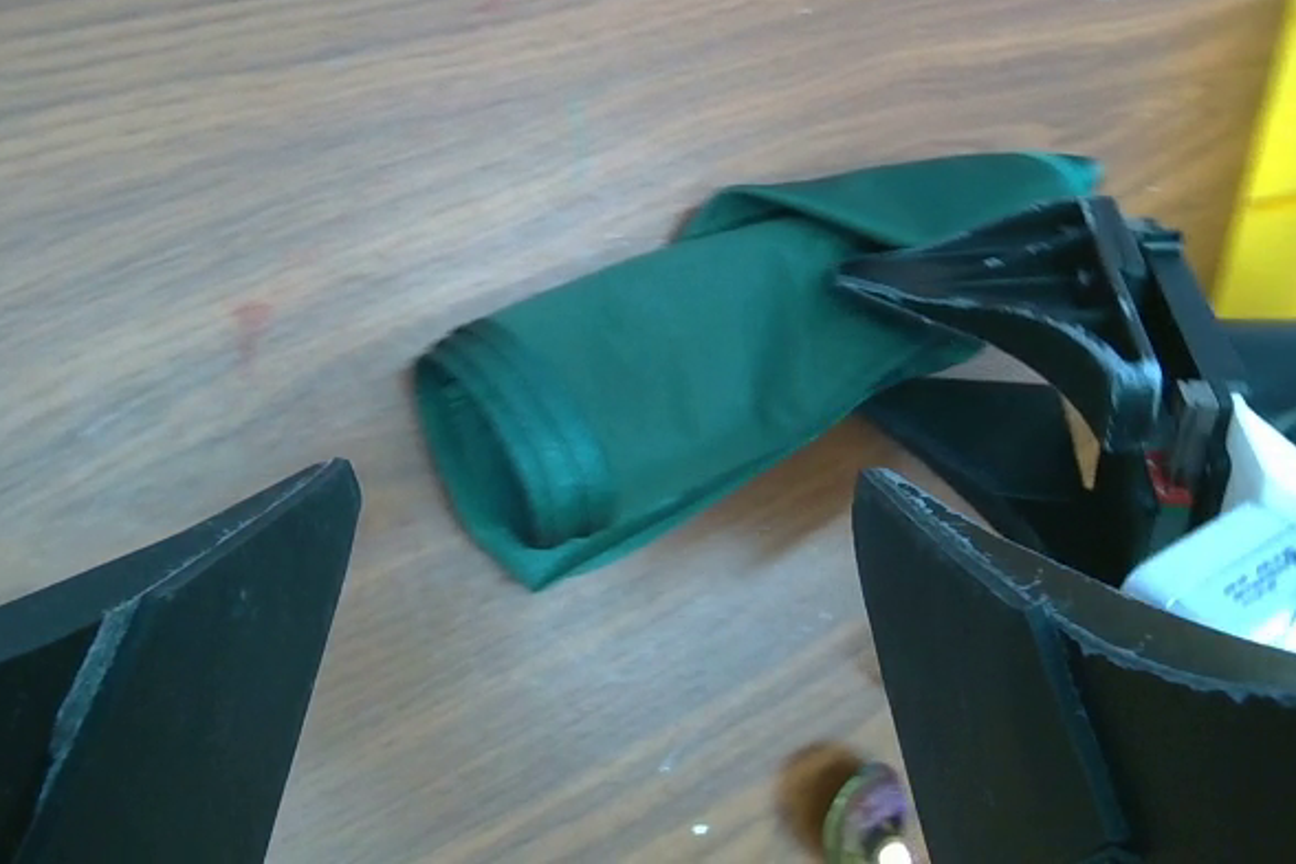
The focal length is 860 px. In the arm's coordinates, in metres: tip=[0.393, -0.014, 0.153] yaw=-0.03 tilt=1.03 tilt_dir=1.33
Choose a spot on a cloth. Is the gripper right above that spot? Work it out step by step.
Cloth: pixel (597, 412)
Spot straight below the gripper: (484, 478)
Offset right in the image ≈ 0.027 m
Offset up in the image ≈ 0.020 m
Image right, in the arm's axes = (cos(yaw), sin(yaw)) = (cos(-0.03), sin(-0.03)) = (1.000, -0.030)
Image up, in the arm's axes = (-sin(yaw), cos(yaw)) = (0.030, 1.000)
Move = offset right · image right + offset up · image up = 0.027 · (1.000, -0.030) + 0.020 · (0.030, 1.000) = (0.028, 0.019) m
Target = tip + move = (0.393, -0.014) + (0.028, 0.019) = (0.421, 0.005) m
Length of the move = √(0.028² + 0.019²) = 0.034 m
Lined up (within 0.02 m)? 0.034 ≥ 0.02, so no
